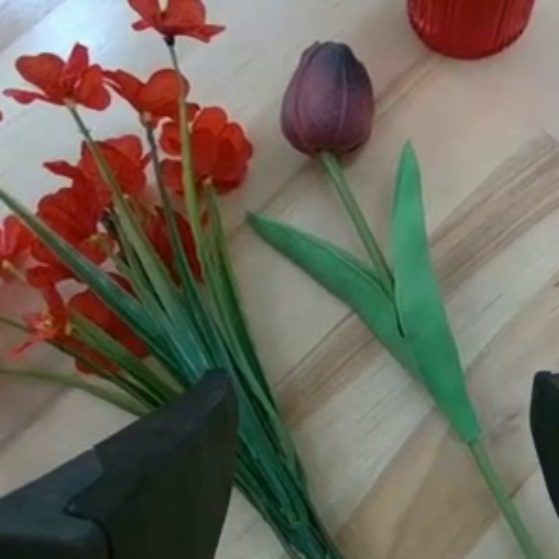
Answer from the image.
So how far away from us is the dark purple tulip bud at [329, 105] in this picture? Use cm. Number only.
22.0
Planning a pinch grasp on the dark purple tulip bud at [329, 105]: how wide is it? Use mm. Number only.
33
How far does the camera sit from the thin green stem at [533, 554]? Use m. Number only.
0.199
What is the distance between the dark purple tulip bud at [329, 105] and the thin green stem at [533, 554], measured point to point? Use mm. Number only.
169
